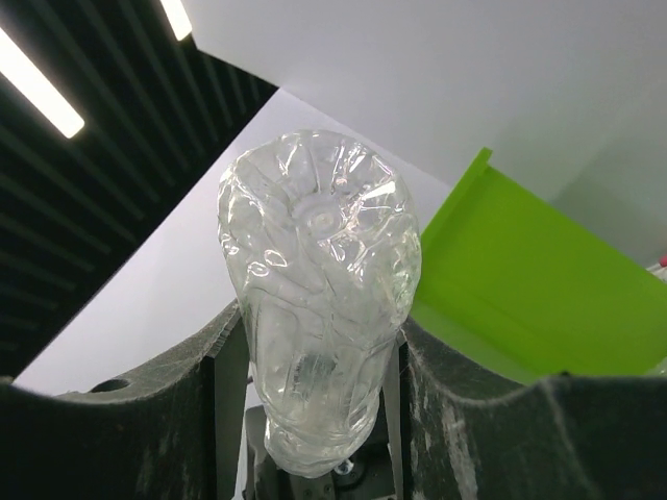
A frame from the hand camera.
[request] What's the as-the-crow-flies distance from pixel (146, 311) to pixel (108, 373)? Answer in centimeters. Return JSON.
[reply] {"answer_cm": 14}
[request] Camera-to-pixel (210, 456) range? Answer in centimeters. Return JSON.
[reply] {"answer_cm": 9}
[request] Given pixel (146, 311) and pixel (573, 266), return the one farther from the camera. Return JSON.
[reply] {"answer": "pixel (146, 311)"}
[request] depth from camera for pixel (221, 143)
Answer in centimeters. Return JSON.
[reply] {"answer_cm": 355}
